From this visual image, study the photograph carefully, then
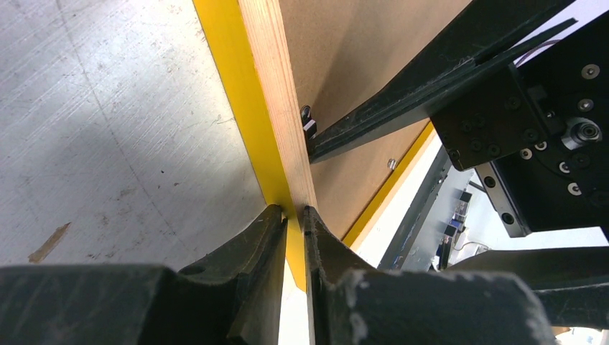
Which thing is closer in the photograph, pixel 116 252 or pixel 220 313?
pixel 220 313

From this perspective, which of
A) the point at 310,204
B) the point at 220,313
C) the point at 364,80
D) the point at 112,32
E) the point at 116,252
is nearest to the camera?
the point at 220,313

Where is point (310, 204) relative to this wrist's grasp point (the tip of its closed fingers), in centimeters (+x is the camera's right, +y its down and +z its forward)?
(0.9, -0.3, 0.1)

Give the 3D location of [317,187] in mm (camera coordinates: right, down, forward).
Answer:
(8, 7, 180)

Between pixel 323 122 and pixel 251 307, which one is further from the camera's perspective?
pixel 323 122

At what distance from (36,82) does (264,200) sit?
0.099 m

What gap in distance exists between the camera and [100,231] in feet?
0.303

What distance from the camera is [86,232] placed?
89mm

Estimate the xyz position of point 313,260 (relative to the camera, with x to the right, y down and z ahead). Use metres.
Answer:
(0.003, 0.022, 0.082)

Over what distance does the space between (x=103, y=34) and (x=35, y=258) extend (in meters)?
0.061

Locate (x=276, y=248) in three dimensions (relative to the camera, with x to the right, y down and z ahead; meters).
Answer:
(-0.010, 0.027, 0.119)

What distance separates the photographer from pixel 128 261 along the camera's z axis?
0.104 metres

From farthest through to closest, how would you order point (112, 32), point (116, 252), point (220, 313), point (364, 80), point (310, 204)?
point (364, 80) → point (310, 204) → point (116, 252) → point (112, 32) → point (220, 313)

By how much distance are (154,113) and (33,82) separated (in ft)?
0.096

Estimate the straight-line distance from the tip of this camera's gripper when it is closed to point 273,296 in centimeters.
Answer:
4.7

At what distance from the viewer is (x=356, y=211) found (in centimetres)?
24.8

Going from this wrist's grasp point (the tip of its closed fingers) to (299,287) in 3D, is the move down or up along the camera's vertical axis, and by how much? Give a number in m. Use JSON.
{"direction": "down", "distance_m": 0.059}

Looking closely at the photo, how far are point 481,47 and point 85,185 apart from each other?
0.434 feet

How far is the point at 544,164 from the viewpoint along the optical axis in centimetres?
13.4

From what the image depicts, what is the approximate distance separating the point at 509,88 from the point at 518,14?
0.110 ft

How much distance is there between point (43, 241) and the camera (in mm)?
81

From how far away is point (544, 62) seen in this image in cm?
12.4

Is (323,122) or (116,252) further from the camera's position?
(323,122)

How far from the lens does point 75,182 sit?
8.2 centimetres

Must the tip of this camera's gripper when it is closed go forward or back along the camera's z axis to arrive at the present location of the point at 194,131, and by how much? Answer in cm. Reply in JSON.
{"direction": "back", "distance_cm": 4.2}

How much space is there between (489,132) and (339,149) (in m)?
0.069

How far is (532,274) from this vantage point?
11.0cm
